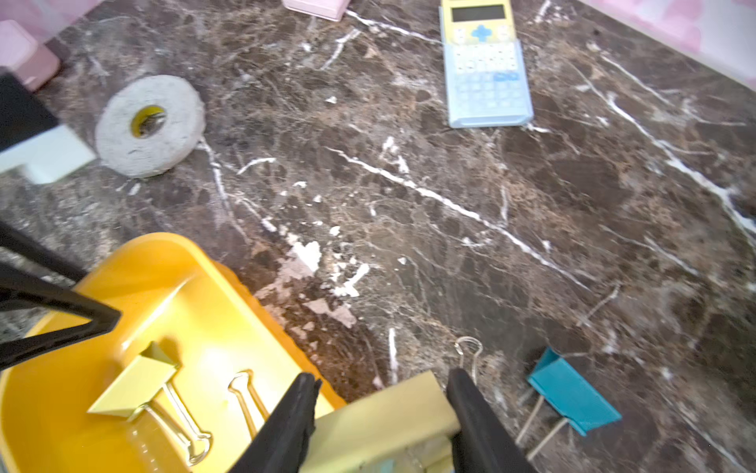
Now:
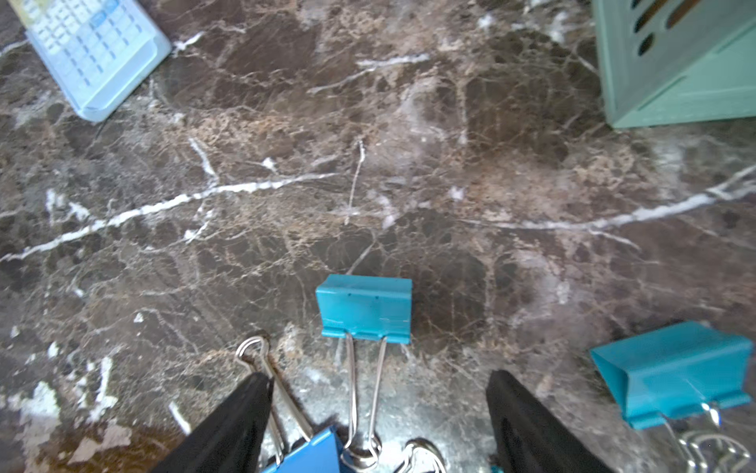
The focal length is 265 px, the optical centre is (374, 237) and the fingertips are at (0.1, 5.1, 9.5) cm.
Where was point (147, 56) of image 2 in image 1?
[512, 120]
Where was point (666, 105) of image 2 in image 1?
out of view
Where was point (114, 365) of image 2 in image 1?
[369, 273]
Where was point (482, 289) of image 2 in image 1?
[648, 447]
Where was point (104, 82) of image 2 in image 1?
[481, 115]
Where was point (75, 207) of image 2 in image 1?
[401, 161]
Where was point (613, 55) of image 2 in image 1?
out of view
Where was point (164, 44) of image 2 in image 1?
[526, 120]
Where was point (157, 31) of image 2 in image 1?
[532, 114]
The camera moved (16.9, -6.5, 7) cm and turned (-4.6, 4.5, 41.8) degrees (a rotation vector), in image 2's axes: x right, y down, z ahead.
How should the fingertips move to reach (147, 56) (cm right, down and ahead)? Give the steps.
Same point in image 1: (512, 120)
Lens distortion: small
Without the rotation = (512, 120) rotated by (4.6, -4.5, -41.8) degrees = (373, 40)
Disparity in x = 373 - 147 = 226 px
Pixels from centre = 373 - 374 = -1 px
Depth = (focal length * move right - pixels from centre * move ahead) / disparity = (265 * 16.9 - (-1) * 7) / 226 = (4478.5 - (-7)) / 226 = 4485.5 / 226 = 19.8 cm
Right of the camera ≈ -17.0 cm
Down from the camera ≈ -12.5 cm
From the fingertips = (right, down, depth) - fingertips = (-17.0, -12.5, 19.8) - (0.1, 5.1, 9.5) = (-17.1, -17.6, 10.3) cm
Between the fingers? no
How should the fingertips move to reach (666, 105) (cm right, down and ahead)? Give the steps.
Same point in image 1: out of view, so can't triangulate
Depth ≈ 13.0 cm
Right of the camera ≈ 14.3 cm
Down from the camera ≈ -6.0 cm
From the fingertips = (right, down, depth) - fingertips = (14.3, -6.0, 13.0) - (0.1, 5.1, 9.5) = (14.2, -11.1, 3.5) cm
Between the fingers? no
